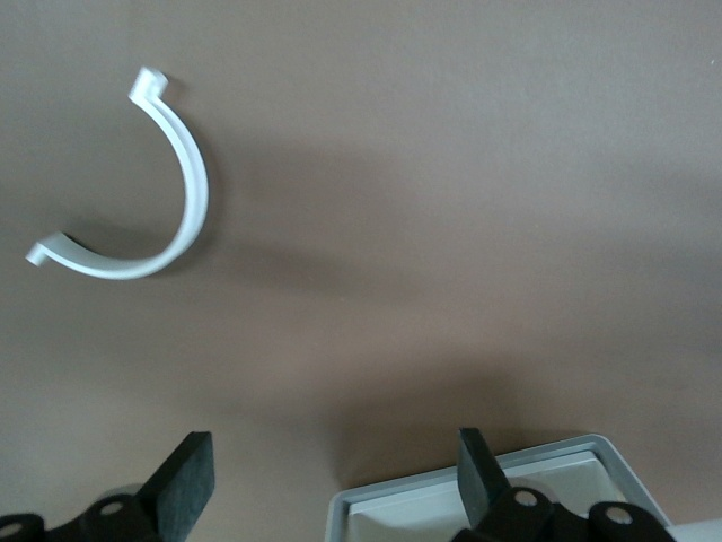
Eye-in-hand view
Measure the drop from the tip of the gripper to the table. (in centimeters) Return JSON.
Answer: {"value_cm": 22.3}
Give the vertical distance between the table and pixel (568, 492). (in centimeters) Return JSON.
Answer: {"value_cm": 3.2}
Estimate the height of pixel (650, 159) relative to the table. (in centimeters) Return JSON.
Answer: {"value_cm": 0.0}
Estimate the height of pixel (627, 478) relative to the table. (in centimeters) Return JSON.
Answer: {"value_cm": 5.8}
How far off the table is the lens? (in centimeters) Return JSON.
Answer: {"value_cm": 35.5}
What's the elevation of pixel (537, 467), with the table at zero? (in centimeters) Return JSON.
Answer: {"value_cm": 1.8}
